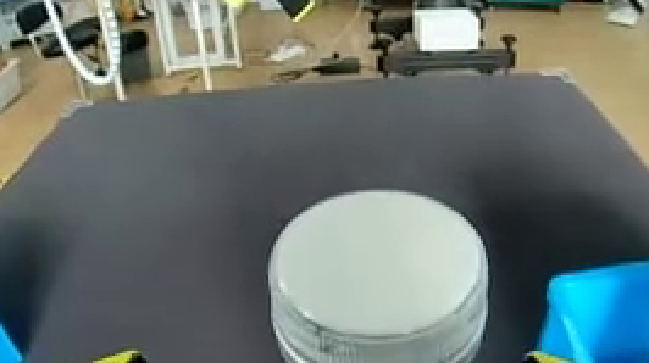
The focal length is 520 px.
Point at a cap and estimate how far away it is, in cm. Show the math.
Pixel: (376, 276)
Edge pixels: (272, 299), (486, 299)
Size in pixels = 486 - 272 = 214 px
Physical size ~ 3.6 cm
Depth = focal length * physical size / size in pixels = 520 * 3.6 / 214 = 8.7 cm
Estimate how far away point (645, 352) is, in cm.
27.7
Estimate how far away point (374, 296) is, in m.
0.082
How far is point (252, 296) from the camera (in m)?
0.351
